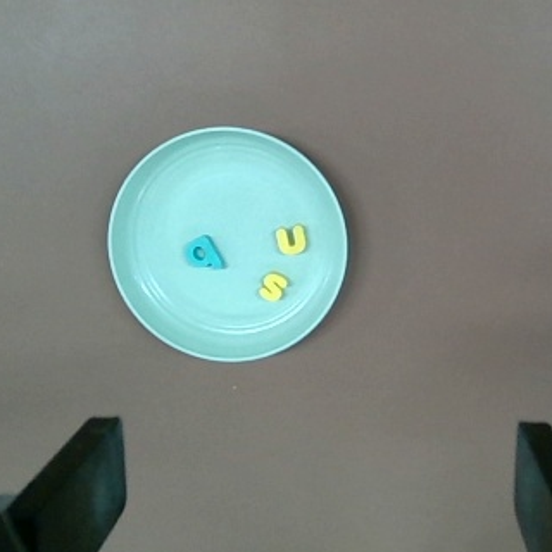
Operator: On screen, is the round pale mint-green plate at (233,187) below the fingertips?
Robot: no
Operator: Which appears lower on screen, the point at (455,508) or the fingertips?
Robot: the point at (455,508)
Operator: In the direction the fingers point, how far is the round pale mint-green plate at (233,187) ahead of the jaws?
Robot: ~40.6 centimeters
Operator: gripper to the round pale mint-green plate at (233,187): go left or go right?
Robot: left
